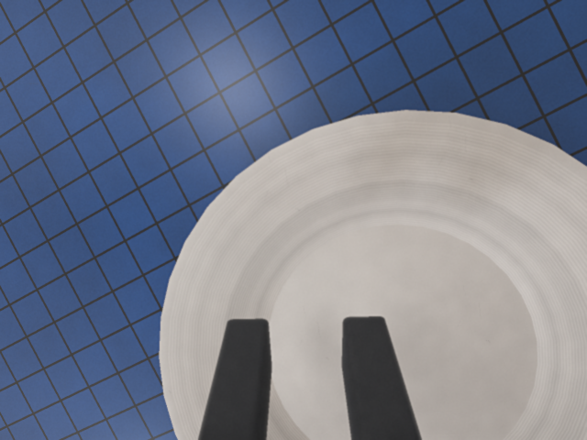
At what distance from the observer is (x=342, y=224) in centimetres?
13.7

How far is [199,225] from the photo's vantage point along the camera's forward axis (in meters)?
0.133

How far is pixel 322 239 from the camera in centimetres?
14.0

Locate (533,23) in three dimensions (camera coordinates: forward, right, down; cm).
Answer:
(12.8, 7.9, -6.5)

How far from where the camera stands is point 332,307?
14.3 centimetres

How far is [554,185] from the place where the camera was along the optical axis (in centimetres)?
11.7

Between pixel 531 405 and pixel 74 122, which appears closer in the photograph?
pixel 531 405

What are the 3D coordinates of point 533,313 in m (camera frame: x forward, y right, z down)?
(0.132, 0.082, 0.032)

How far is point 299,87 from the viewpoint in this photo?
5.55 inches

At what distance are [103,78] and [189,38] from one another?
38 millimetres

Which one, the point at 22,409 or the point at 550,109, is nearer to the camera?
the point at 550,109

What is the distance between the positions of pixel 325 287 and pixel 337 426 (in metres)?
0.054

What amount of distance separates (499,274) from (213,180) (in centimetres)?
10.8

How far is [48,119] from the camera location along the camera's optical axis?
0.157 m

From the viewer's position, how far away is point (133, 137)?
0.152m

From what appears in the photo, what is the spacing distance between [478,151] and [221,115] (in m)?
0.090

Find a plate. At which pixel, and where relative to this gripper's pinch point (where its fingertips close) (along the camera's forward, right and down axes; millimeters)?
(406,255), offset (34, 37, -20)

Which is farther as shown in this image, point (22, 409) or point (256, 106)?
point (22, 409)
